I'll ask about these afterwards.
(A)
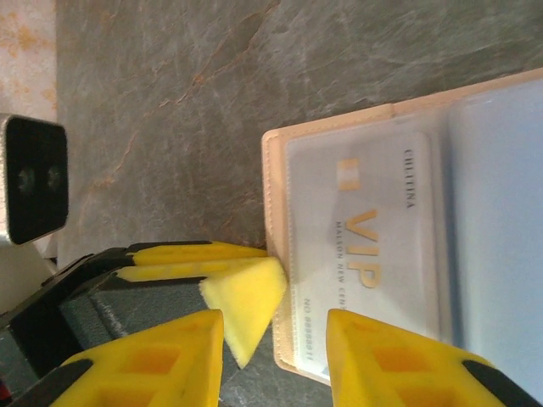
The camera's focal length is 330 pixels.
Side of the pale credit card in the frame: right.
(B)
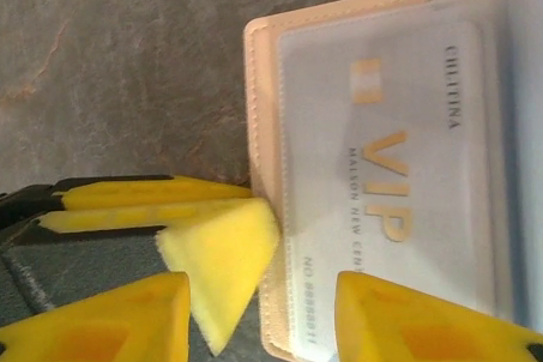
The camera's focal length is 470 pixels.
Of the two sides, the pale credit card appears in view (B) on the right.
